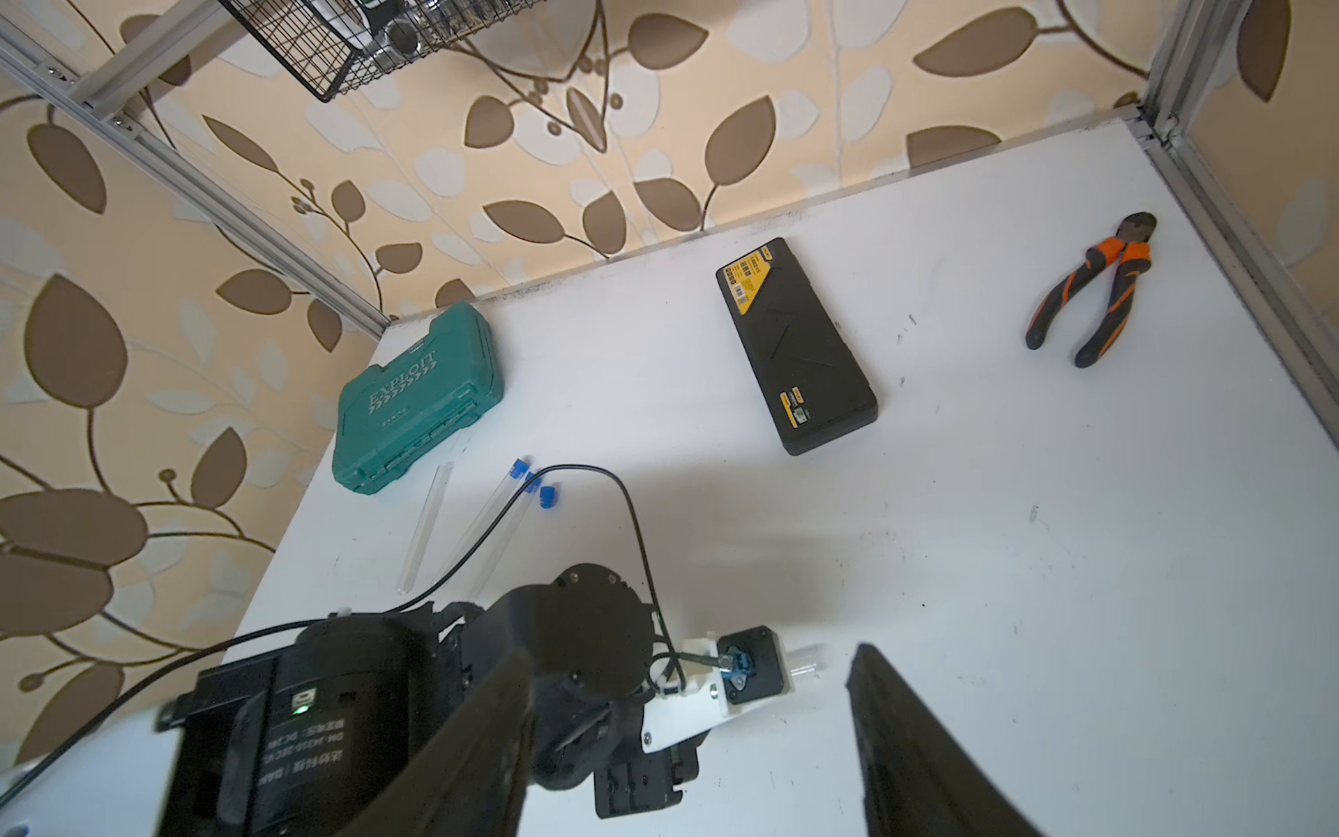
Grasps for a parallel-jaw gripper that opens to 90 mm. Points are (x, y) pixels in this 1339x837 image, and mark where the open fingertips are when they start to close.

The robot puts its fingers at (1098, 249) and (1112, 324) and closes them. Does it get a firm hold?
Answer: No

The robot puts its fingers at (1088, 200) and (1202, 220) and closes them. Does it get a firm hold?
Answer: No

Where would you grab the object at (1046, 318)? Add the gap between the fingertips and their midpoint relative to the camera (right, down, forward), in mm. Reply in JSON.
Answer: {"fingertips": [[1057, 276], [1152, 299]], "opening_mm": 67, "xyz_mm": [365, -98, 405]}

